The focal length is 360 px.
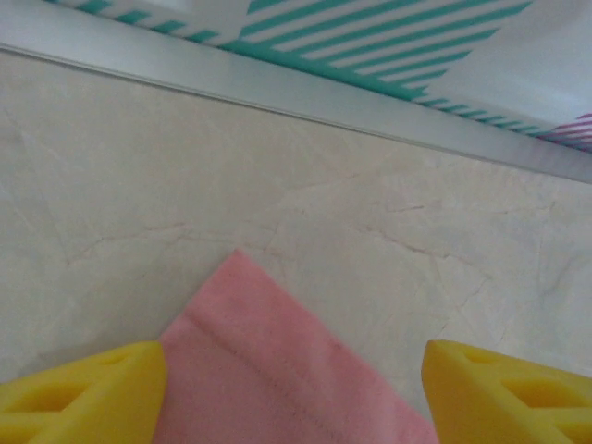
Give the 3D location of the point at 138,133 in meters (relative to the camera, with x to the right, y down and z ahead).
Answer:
(-0.046, -0.027, 0.109)

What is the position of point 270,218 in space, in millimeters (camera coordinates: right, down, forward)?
(-7, -1, 119)

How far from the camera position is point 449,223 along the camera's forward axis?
0.478ft

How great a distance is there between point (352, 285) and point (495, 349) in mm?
68

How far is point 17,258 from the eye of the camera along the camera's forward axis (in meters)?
0.09

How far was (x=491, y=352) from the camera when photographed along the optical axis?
81mm

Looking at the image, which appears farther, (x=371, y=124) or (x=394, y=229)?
(x=371, y=124)

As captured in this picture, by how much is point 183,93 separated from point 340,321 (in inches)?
3.56

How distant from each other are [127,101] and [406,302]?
11.5 centimetres

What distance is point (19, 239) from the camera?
0.307ft

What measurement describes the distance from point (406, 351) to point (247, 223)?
0.236 ft

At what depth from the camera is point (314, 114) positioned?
0.15 meters

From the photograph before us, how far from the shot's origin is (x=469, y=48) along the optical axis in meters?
0.14

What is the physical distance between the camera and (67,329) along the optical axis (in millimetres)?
93

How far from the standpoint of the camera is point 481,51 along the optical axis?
141 millimetres

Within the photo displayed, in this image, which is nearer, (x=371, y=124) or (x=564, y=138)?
(x=371, y=124)

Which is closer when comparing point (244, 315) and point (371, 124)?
point (244, 315)

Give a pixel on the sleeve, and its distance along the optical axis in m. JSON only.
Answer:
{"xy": [264, 351], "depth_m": 0.109}
